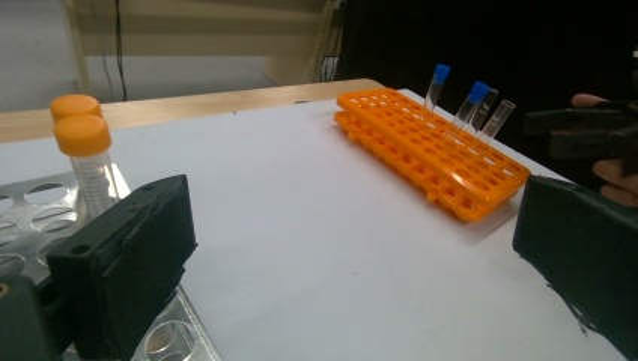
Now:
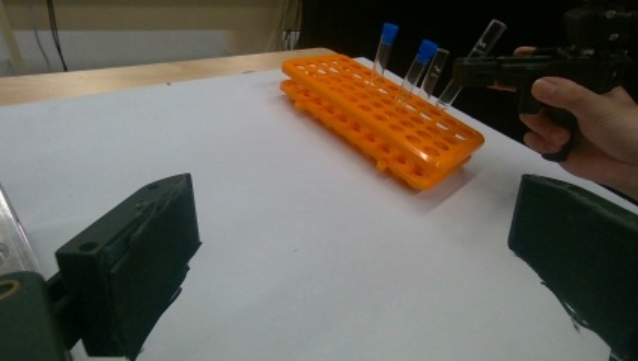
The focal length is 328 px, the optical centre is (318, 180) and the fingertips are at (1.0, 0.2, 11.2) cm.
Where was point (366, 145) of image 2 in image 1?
[415, 175]
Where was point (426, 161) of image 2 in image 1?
[474, 193]
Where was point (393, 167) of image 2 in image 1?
[442, 198]
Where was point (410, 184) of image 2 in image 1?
[458, 215]
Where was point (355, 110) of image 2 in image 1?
[406, 142]
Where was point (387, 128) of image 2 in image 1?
[436, 161]
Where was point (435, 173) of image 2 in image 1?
[483, 206]
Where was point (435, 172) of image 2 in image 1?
[483, 205]
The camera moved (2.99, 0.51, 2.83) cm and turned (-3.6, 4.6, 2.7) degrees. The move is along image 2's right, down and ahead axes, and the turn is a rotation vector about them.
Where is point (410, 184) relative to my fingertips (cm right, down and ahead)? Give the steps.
Match in image 1: (458, 215)
Lens distortion: small, but there's too little parallax to triangulate reliably
Depth ≈ 34.0 cm
Right of the camera = (x - centre x) · depth / focal length = (410 - 318) · 34.0 / 328 = 9.5 cm
Down from the camera = (y - centre y) · depth / focal length = (184 - 180) · 34.0 / 328 = 0.4 cm
From the fingertips = (right, down, depth) - fingertips = (9.5, 0.4, 34.0) - (1.0, 0.2, 11.2) = (8.5, 0.2, 22.8) cm
Between the fingers? no
